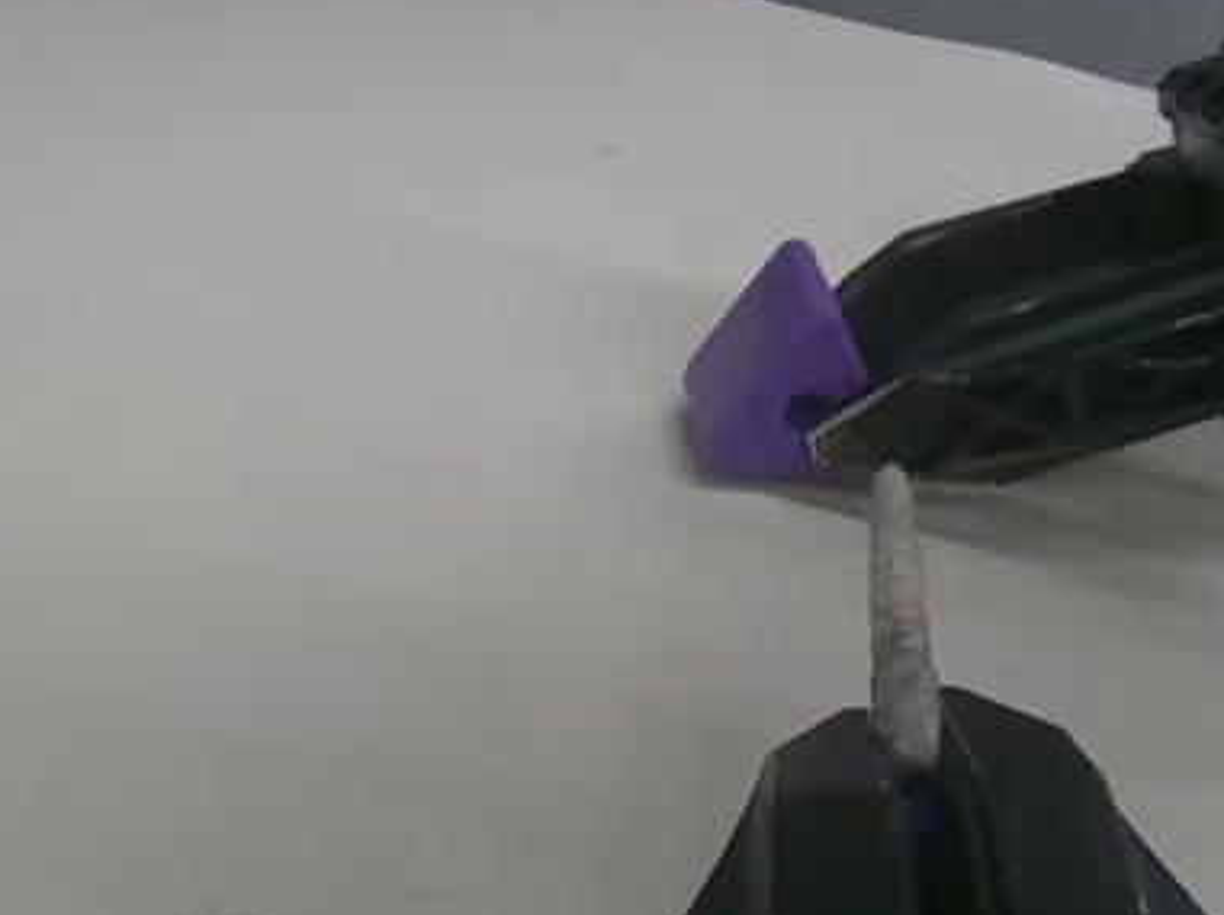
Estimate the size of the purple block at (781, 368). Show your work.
True size ≈ 3.4 cm
Endpoints: (726, 479), (827, 278)
Size in pixels = sqrt((827 - 726)^2 + (479 - 278)^2) = 225 px
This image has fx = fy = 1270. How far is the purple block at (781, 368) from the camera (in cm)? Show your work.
Distance from the camera = focal length * true size / size in pixels = 1270 * 3.4 / 225 = 19.2 cm
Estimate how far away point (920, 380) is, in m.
0.182
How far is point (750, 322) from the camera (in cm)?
20.0
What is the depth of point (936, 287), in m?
0.205
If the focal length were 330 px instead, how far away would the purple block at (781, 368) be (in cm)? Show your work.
Distance from the camera = focal length * true size / size in pixels = 330 * 3.4 / 225 = 5.0 cm
